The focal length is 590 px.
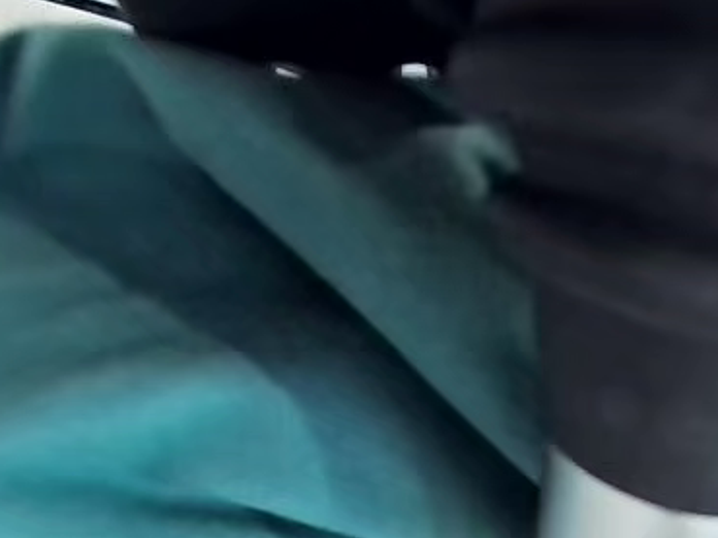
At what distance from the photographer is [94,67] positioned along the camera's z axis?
85 mm

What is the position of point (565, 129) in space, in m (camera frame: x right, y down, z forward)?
(0.016, -0.011, 0.047)

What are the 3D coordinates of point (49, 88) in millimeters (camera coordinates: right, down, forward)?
(-40, -23, 87)

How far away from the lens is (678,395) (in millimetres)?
50

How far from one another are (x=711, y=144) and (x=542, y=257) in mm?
16

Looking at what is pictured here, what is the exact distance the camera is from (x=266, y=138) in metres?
0.076

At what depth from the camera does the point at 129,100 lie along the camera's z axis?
0.277 feet

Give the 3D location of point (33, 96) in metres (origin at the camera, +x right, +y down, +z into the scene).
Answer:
(-0.042, -0.022, 0.087)

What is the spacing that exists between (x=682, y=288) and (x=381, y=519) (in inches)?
1.92

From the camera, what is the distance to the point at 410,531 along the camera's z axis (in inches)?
2.92

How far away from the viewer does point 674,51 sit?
40mm

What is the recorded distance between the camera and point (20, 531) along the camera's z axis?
8.9cm

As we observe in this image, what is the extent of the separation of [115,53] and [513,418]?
0.068 m

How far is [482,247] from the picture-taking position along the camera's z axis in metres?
0.070

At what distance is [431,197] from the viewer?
0.072 meters

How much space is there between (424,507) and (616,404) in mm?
32
